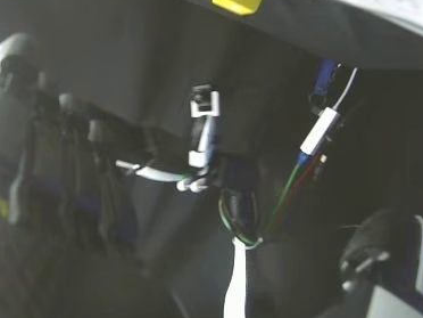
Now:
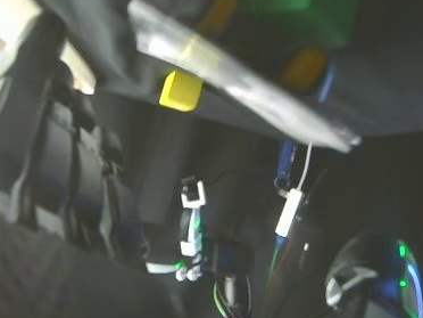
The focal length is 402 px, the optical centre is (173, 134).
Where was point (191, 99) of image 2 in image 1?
[252, 0]
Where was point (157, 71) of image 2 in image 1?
out of view
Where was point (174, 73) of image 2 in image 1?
out of view
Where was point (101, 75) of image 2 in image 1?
out of view
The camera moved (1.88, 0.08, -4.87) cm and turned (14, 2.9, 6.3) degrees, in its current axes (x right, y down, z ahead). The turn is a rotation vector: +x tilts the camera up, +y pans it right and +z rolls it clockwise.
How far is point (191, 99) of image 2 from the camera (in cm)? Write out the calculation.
Same point in image 1: (252, 0)
Lens distortion: small
Without the rotation = (252, 0) rotated by (-14, -2.9, -6.3) degrees = (219, 97)
Shift in x = 219 - 191 = 28 px
Pixels from centre = 219 - 173 = 46 px
Depth = (focal length * move right - pixels from centre * move ahead) / shift = (402 * 1.88 - 46 * (-4.87)) / 28 = (755.76 - (-224.02)) / 28 = 979.78 / 28 = 35.0 cm
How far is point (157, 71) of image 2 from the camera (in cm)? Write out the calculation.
Same point in image 1: out of view, so can't triangulate
Estimated depth ≈ 35.2 cm
